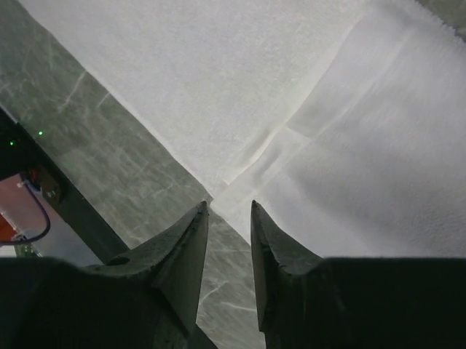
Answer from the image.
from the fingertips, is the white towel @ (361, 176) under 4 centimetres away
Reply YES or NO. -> NO.
